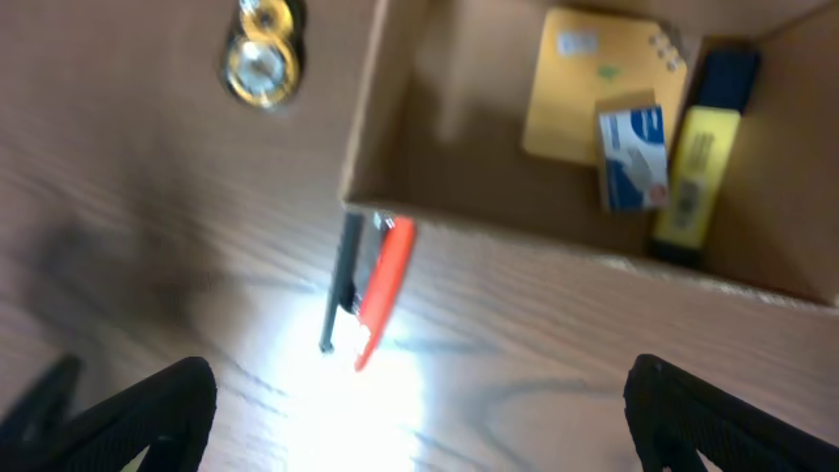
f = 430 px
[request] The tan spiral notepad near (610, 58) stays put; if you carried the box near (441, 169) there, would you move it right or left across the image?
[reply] Right.
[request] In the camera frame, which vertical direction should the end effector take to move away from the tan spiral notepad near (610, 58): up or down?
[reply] Down.
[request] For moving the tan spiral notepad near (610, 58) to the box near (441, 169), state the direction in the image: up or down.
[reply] Down.
